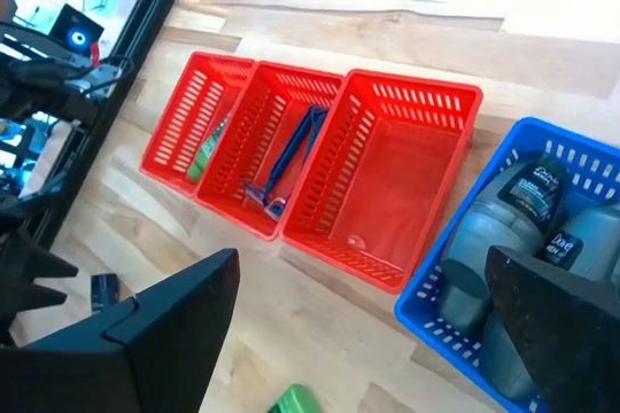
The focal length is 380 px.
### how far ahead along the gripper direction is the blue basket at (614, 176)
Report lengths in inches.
4.5 in

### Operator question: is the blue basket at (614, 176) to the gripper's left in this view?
no

